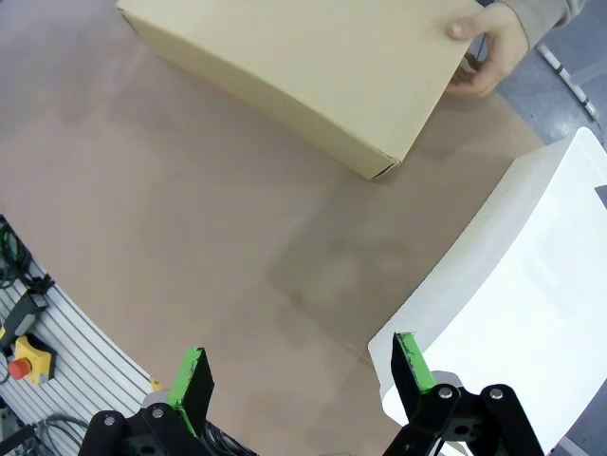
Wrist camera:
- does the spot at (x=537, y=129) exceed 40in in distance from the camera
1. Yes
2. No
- 1
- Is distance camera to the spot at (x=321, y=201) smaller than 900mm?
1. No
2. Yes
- 2
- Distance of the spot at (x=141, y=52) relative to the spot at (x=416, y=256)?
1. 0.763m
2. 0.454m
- 2
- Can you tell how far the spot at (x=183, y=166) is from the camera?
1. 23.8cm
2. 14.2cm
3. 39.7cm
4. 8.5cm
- 3
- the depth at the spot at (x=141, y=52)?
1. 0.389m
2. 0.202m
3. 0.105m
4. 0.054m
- 1
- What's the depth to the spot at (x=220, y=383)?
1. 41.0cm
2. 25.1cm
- 1
